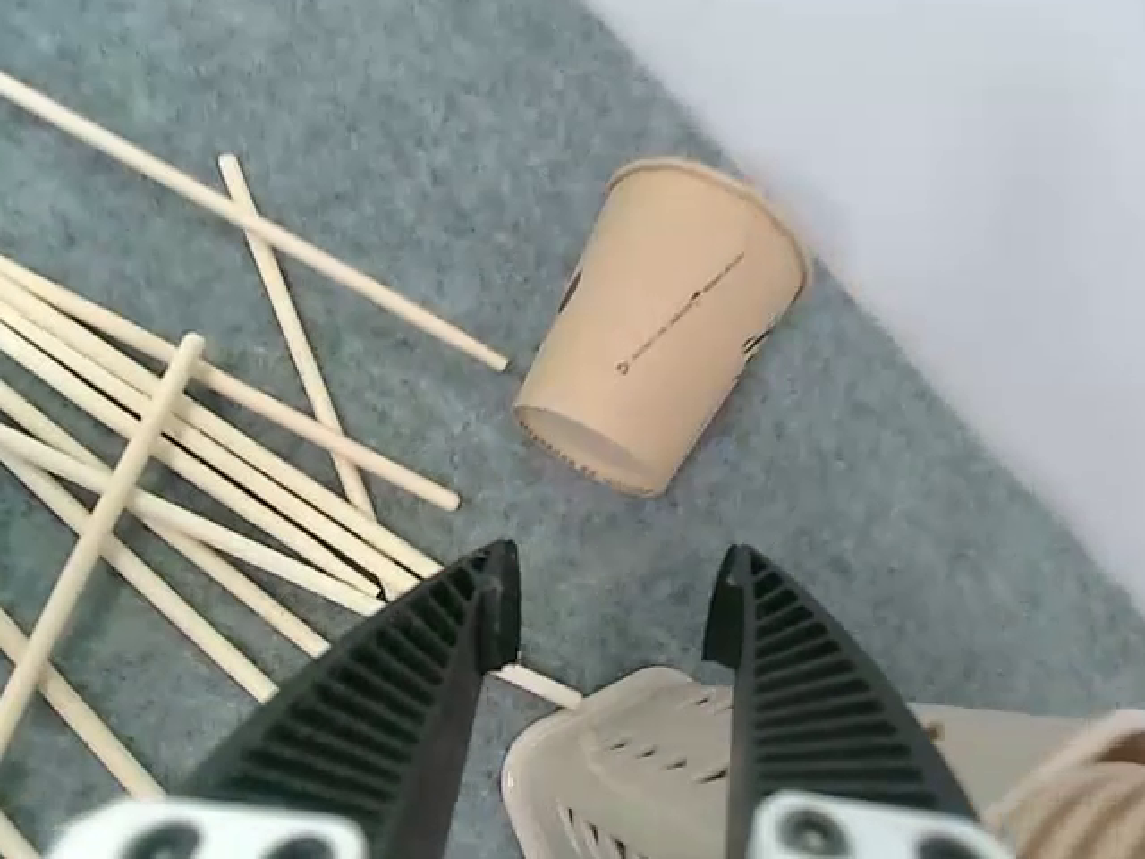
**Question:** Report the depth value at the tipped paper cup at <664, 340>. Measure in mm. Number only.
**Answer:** 233

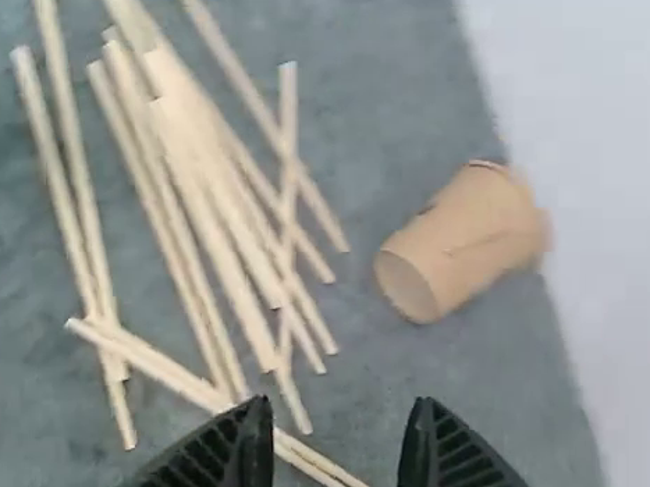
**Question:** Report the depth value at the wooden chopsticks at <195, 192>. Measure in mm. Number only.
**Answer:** 326

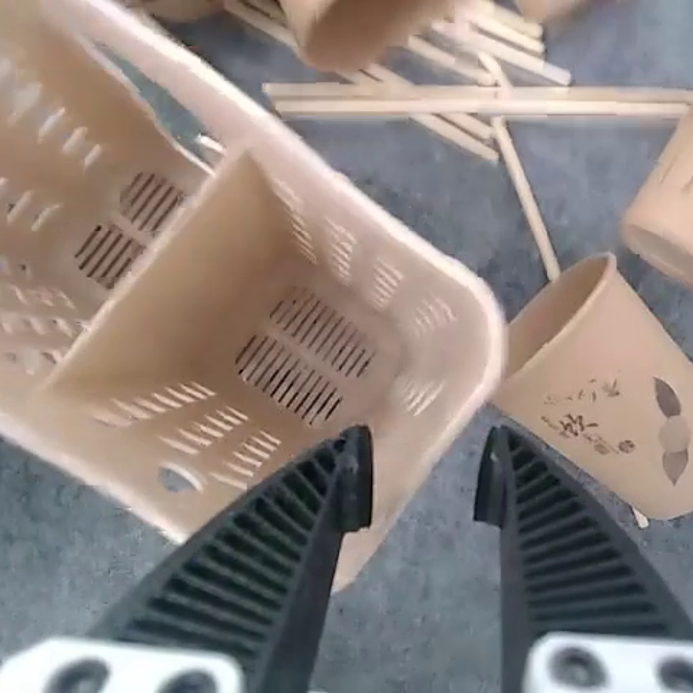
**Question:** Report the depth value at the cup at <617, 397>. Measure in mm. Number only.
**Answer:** 224

